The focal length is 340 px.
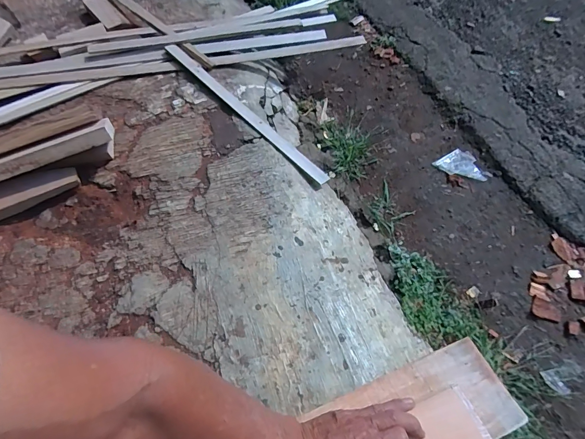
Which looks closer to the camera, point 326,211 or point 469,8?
point 326,211

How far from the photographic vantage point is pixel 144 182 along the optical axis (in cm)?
70.2

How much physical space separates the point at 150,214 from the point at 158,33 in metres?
0.561

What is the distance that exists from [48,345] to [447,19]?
1.463m

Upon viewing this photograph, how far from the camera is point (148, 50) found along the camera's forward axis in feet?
2.916

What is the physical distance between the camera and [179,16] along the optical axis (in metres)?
0.994

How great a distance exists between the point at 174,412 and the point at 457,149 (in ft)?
2.883

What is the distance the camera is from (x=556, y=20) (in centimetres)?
131.9

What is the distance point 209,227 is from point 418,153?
0.573 metres

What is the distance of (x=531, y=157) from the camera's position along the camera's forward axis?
2.889 ft

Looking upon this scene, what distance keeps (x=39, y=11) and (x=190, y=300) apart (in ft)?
3.460

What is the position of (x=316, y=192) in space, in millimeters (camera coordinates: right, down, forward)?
(49, -58, 732)

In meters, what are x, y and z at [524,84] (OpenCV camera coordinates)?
(0.682, -0.401, 1.078)

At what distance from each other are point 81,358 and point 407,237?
27.06 inches

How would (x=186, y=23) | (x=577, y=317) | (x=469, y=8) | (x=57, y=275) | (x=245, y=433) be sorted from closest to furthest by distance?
(x=245, y=433) < (x=57, y=275) < (x=577, y=317) < (x=186, y=23) < (x=469, y=8)

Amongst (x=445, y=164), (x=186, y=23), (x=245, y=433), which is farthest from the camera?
(x=186, y=23)

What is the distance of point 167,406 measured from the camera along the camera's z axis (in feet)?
0.839

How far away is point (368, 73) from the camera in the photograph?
3.461ft

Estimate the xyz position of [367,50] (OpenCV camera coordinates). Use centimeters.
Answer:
(23.1, -52.9, 110.2)

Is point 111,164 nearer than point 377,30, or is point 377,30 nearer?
point 111,164

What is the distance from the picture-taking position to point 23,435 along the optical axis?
0.175 meters

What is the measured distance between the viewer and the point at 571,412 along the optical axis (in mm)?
620

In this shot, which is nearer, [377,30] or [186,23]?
[186,23]
